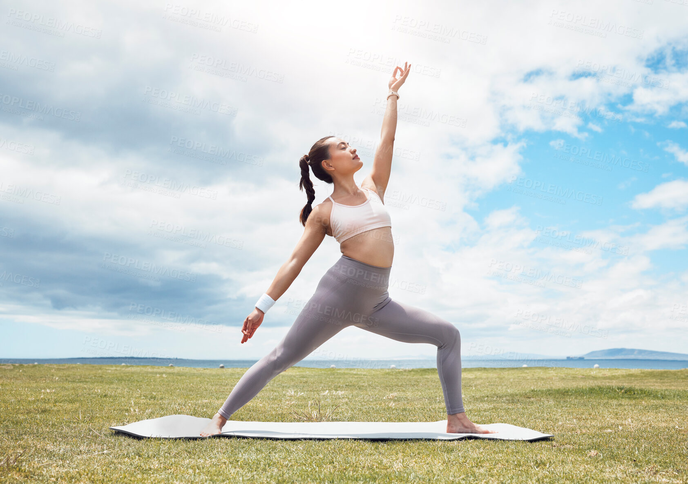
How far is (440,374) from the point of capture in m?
4.86

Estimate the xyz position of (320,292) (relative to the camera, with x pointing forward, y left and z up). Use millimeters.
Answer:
(4590, 237, -501)

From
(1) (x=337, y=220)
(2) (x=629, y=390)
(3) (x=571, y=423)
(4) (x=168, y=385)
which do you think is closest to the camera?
(1) (x=337, y=220)

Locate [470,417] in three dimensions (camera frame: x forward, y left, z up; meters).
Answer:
(6.62, -1.80, -2.51)

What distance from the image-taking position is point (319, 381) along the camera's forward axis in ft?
46.5

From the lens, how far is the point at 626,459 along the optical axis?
3.71 metres

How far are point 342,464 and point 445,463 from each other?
0.78 meters

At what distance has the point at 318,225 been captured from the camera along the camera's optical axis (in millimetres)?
4660

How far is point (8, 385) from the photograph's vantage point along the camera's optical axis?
405 inches

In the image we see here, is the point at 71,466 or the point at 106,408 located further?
the point at 106,408

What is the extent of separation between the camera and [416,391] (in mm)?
10930

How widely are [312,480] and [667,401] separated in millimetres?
8599

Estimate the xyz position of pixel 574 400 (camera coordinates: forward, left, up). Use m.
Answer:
(8.80, -4.38, -3.02)

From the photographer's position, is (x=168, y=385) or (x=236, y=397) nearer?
(x=236, y=397)

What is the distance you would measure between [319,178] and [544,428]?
388 centimetres

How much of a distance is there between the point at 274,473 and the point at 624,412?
20.3 feet

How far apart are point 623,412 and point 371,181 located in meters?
5.48

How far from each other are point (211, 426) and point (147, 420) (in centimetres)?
87

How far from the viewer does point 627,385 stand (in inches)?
512

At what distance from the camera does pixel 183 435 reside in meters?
4.41

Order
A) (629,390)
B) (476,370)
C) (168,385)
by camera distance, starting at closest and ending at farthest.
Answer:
(629,390)
(168,385)
(476,370)

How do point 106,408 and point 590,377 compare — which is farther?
point 590,377

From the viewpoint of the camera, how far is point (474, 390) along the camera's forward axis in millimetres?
11562
